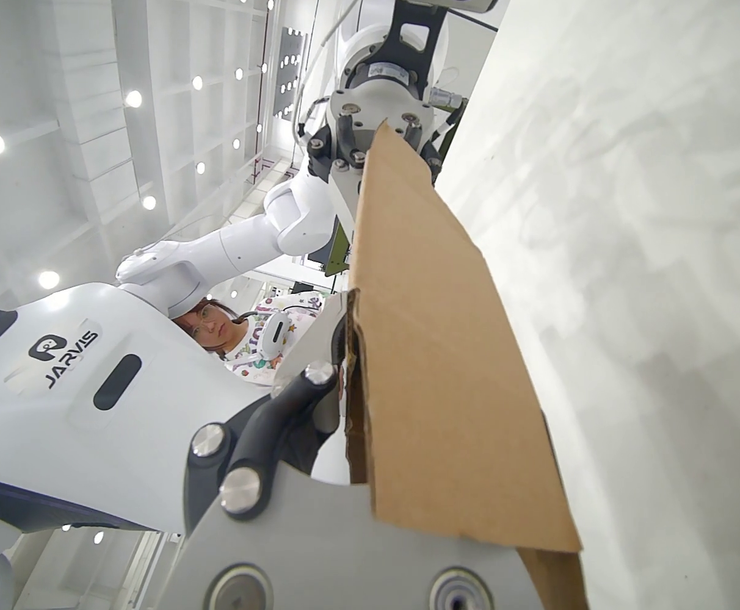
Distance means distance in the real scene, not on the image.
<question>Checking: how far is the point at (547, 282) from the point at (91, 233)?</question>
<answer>556.8 centimeters.</answer>
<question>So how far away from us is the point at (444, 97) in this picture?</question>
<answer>22.7 centimeters.</answer>
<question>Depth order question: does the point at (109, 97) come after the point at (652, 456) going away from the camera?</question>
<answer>Yes.</answer>
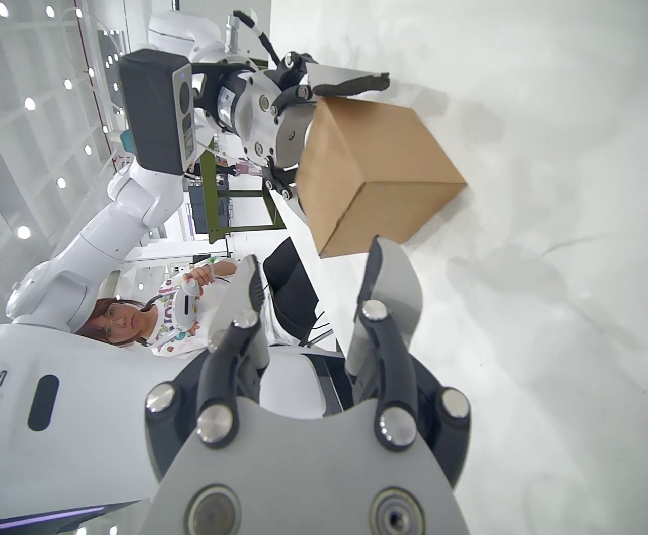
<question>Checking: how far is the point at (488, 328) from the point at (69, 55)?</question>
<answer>796.4 centimeters.</answer>
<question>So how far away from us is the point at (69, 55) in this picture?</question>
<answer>436.8 centimeters.</answer>
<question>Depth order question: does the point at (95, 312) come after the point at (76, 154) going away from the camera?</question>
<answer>No.</answer>
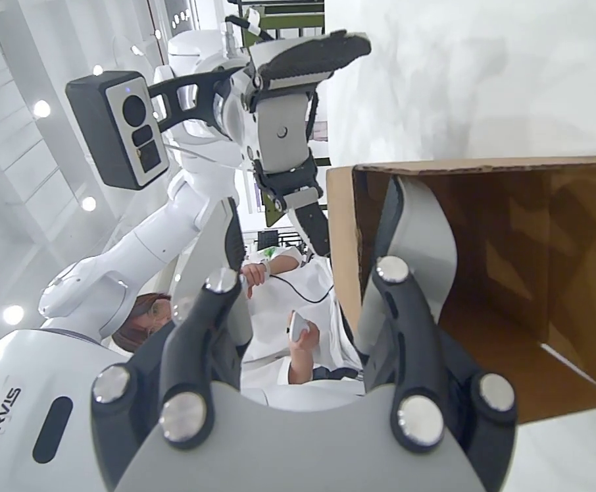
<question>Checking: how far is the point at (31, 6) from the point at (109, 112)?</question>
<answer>606.6 centimeters.</answer>
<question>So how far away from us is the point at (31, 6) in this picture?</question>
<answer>379.0 centimeters.</answer>
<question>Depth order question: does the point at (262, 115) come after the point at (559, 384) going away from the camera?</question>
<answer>Yes.</answer>
